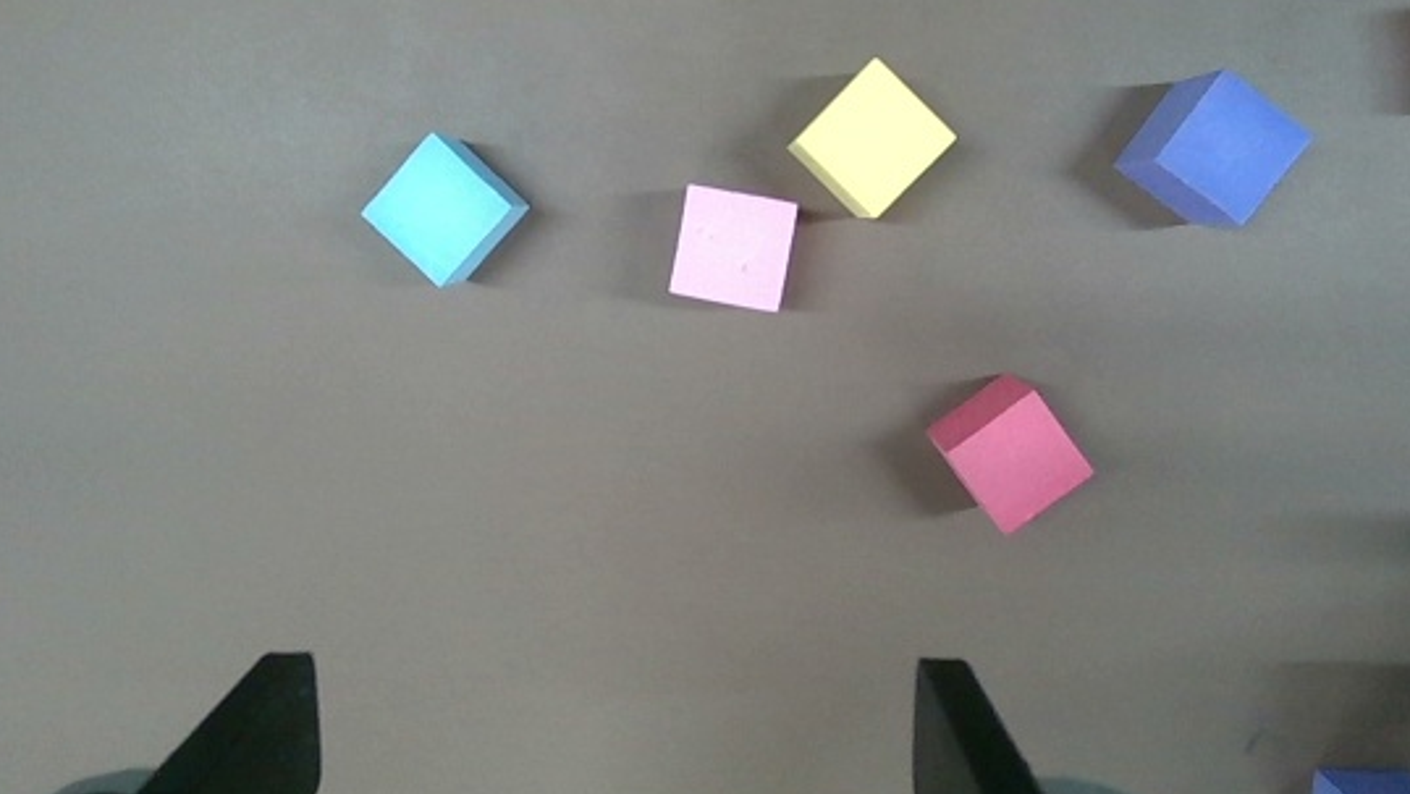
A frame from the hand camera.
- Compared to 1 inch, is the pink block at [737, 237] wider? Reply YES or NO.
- YES
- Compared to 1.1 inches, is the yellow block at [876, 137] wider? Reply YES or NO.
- YES
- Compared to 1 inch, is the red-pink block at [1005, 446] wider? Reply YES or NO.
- YES
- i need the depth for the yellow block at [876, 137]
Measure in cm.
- about 53.7 centimetres
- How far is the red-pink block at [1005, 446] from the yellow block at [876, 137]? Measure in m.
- about 0.183 metres
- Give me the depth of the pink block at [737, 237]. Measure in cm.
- about 54.8 centimetres
